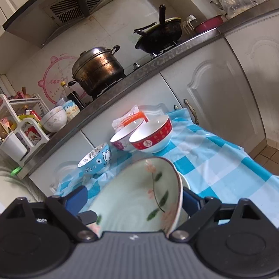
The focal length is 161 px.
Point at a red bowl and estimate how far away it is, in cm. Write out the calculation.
Pixel: (152, 137)
Endpoints: (134, 148), (172, 124)
Size in pixels = sqrt((172 - 134)**2 + (148 - 124)**2) = 45 px
Actual size ~ 9.7 cm
Depth = focal length * actual size / size in pixels = 161 * 9.7 / 45 = 34.7 cm
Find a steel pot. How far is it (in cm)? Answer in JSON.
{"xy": [97, 68], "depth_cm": 66.4}
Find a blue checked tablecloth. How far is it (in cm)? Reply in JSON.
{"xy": [220, 163], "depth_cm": 19.9}
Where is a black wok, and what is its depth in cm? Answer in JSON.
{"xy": [160, 36], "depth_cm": 61.3}
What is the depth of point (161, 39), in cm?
62.9
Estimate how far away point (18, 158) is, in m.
0.581
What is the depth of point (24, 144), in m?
0.603
